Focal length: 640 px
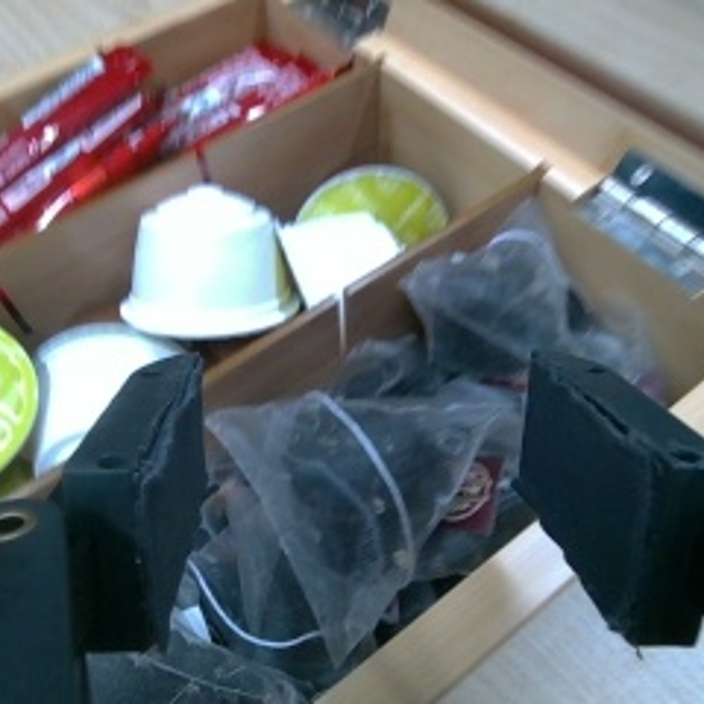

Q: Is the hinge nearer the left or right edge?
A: Right
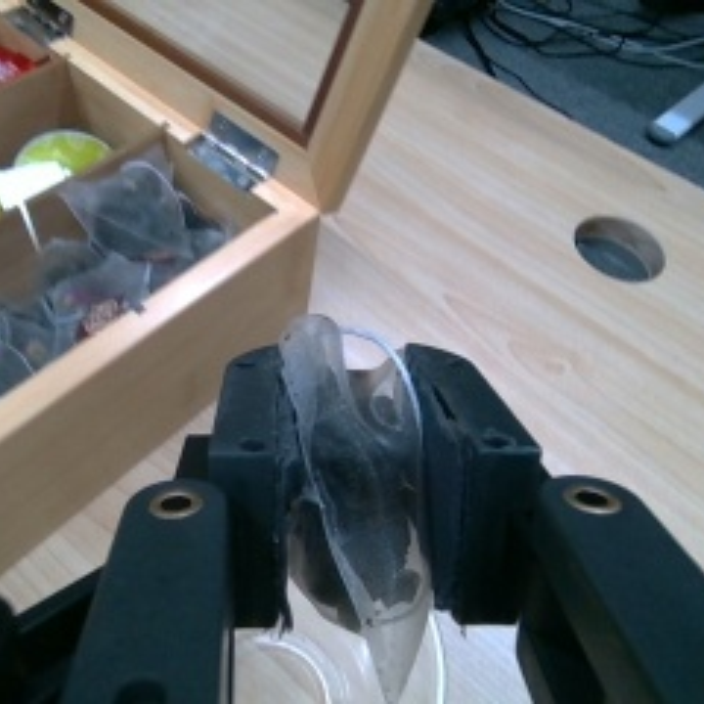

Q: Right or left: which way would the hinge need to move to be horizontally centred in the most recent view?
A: Right
